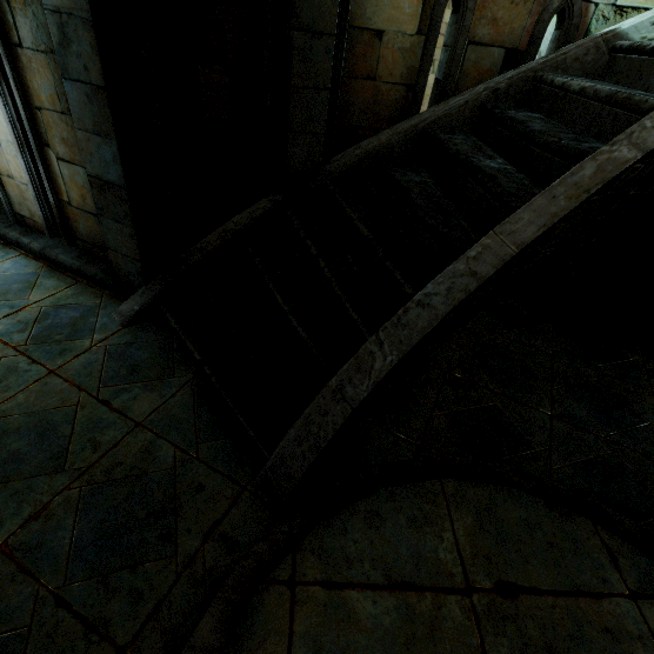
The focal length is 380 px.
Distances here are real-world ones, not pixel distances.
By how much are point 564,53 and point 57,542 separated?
16.4 ft

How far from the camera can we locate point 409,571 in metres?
2.25

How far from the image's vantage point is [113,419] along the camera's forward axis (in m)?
2.78

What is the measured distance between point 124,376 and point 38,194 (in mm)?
2494

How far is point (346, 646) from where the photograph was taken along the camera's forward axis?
1950 mm

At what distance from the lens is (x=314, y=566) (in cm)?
221

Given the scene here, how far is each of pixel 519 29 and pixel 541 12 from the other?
19cm

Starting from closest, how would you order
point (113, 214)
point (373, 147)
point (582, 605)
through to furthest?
point (582, 605) → point (113, 214) → point (373, 147)

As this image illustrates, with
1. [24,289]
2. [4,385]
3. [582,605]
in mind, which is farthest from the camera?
[24,289]

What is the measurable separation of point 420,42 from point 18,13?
3.33m

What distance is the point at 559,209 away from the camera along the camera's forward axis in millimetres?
1716

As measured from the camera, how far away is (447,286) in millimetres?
2029

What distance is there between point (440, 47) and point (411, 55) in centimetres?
1272

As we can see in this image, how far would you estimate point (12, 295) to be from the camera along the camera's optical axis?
3.68 meters

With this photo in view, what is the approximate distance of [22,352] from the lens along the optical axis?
3.16 meters

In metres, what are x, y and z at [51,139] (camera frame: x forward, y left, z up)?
(3.47, 2.57, 1.76)

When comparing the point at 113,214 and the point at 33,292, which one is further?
the point at 33,292

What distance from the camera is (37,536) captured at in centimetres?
215

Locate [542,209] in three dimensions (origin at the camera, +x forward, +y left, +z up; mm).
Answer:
(1789, -1037, 566)

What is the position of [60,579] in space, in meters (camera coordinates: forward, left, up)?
(2.02, 1.40, -1.32)

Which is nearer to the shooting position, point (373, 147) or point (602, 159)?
point (602, 159)

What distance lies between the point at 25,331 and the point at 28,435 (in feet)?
3.96

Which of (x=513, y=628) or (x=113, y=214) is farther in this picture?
(x=113, y=214)
